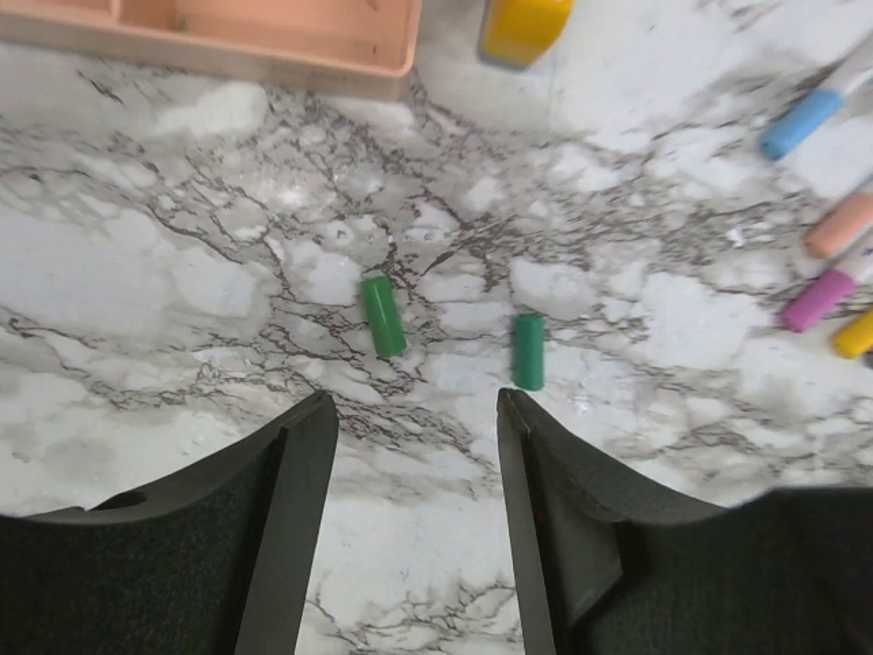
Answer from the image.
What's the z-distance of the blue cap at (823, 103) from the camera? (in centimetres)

Approximately 21.0 centimetres

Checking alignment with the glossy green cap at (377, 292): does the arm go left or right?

Left

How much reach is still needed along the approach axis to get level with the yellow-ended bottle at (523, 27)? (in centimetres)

Approximately 9.8 centimetres

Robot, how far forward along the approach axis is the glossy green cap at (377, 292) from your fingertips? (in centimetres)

Approximately 6.3 centimetres

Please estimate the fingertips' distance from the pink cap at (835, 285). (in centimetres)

Approximately 19.9 centimetres

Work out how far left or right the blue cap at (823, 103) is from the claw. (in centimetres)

16.0 centimetres right

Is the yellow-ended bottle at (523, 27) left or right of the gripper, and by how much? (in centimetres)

3.4 centimetres right

